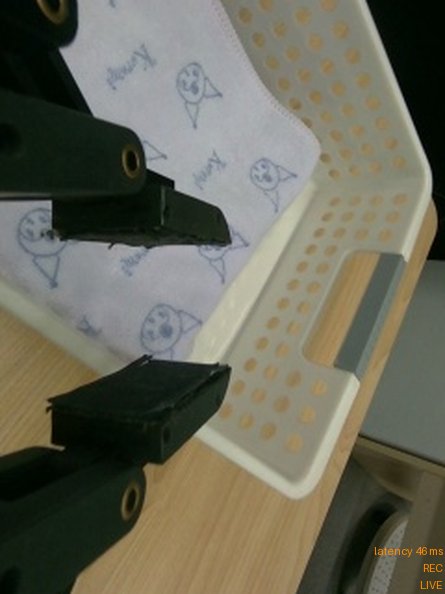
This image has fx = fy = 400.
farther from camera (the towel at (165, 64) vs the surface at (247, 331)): the surface at (247, 331)
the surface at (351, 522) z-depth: 150.5 cm
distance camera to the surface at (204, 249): 18.5 cm
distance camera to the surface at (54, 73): 6.2 cm
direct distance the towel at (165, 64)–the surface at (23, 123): 15.1 cm
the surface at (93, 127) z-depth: 6.0 cm
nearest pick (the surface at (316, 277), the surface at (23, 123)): the surface at (23, 123)
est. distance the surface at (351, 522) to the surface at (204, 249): 163.1 cm
